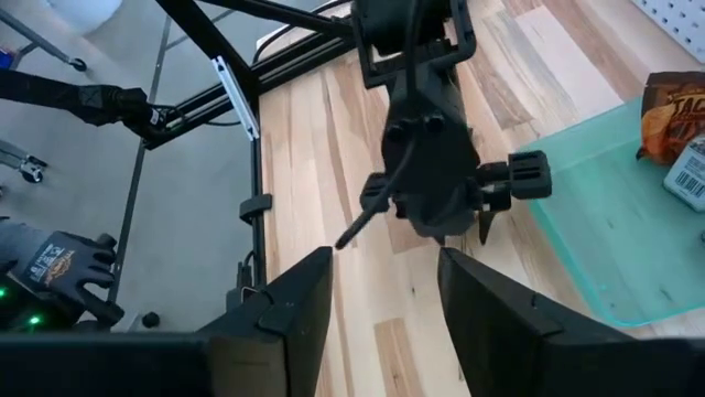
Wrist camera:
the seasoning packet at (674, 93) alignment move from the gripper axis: Right 253 millimetres and up 36 millimetres.
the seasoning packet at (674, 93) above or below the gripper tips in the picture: Above.
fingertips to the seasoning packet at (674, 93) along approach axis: 211 millimetres.
